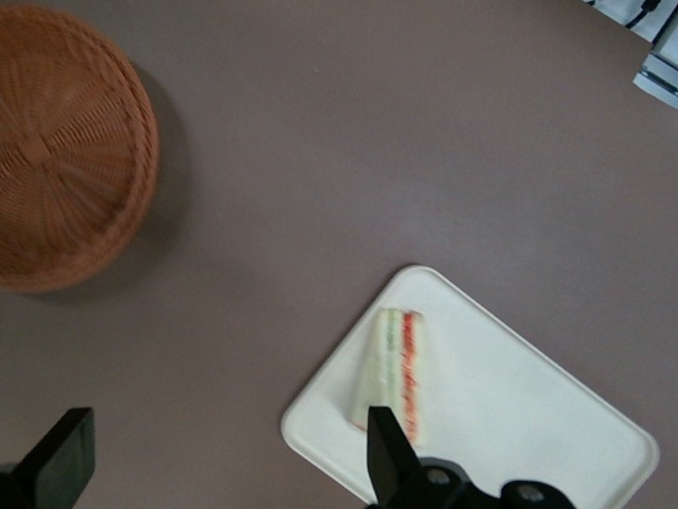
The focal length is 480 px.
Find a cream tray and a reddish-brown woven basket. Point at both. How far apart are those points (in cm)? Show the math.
Cream tray: pixel (514, 411), depth ≈ 54.5 cm
Reddish-brown woven basket: pixel (25, 147), depth ≈ 52.1 cm
Offset across the image ≈ 62.7 cm
Depth offset = 54.5 - 52.1 = 2.4 cm
Straight-line distance = √(offset across the image² + depth offset²) = √(62.7² + 2.4²) = 62.7 cm
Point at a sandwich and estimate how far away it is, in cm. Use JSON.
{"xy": [394, 368], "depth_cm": 54.3}
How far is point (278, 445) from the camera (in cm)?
55.6
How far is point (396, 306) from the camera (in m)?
0.539
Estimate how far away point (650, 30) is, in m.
0.512
